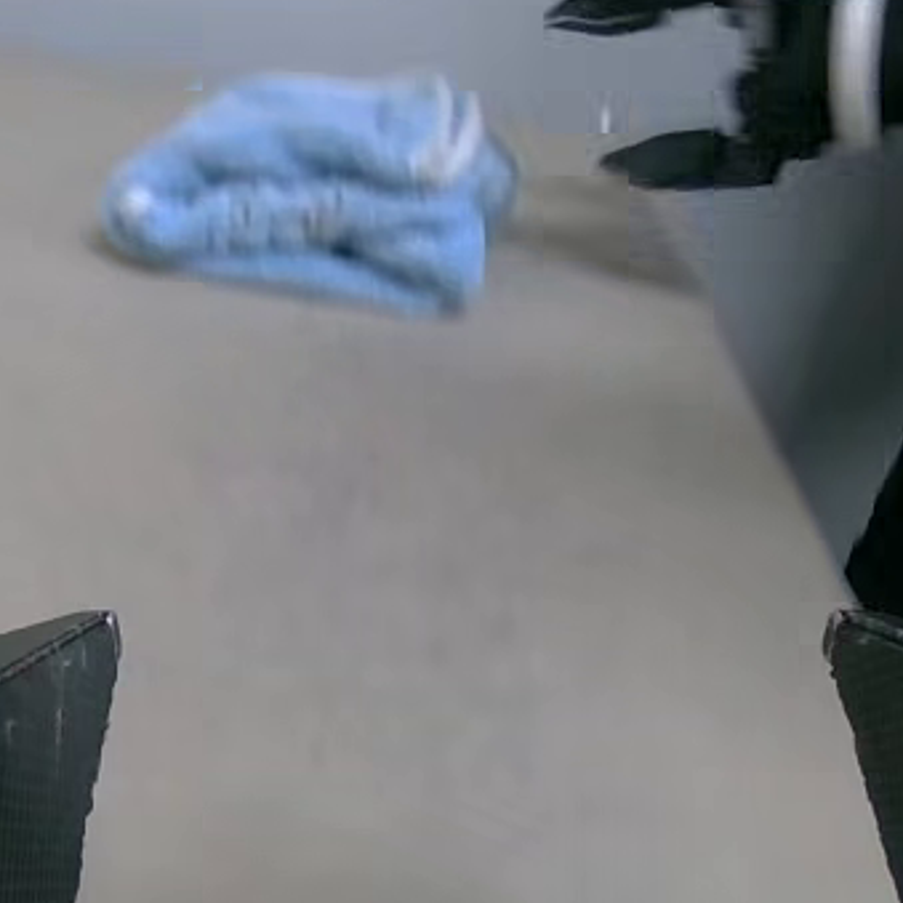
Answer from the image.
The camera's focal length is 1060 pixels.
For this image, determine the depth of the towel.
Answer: Approximately 16.0 inches
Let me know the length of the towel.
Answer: Approximately 5.7 inches
